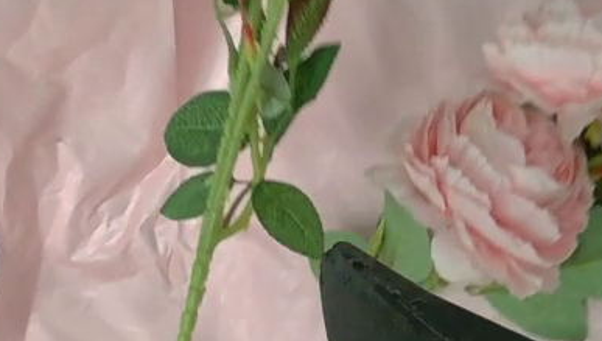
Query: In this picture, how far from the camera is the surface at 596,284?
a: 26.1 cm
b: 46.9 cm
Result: a
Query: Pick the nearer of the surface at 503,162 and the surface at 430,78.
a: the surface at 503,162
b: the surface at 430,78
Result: a
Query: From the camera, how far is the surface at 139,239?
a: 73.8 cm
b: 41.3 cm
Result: b
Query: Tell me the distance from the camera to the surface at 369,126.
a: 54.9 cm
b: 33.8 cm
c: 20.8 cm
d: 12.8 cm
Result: b
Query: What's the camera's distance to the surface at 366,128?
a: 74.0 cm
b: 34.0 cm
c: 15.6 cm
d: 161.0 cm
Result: b
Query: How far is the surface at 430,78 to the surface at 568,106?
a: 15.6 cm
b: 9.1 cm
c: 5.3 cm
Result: b
